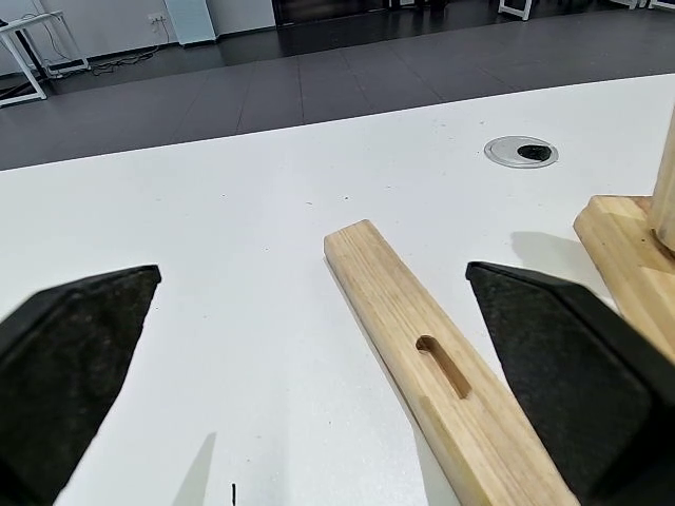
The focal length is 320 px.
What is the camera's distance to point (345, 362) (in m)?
0.181

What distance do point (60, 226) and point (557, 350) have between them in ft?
1.400

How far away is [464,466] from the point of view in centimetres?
12.1

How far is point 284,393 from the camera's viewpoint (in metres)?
0.171

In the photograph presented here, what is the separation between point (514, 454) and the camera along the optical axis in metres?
0.121

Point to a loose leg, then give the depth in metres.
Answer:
[422,348], 0.161 metres

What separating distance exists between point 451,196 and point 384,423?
0.201m

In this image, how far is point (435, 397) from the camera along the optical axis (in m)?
0.138

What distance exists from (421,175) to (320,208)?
0.341ft

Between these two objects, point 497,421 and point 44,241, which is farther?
point 44,241

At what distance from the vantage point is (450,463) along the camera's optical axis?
12.8 cm

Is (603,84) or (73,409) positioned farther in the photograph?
(603,84)

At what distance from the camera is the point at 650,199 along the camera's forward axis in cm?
19.9

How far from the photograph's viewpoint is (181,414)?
17.1cm

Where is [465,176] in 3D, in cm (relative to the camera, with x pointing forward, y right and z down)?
(29.7, 12.2, -8.3)

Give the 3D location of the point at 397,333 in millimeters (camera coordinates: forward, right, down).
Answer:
(162, 32, 34)

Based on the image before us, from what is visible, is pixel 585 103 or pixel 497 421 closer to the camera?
pixel 497 421

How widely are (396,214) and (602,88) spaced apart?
0.340 meters
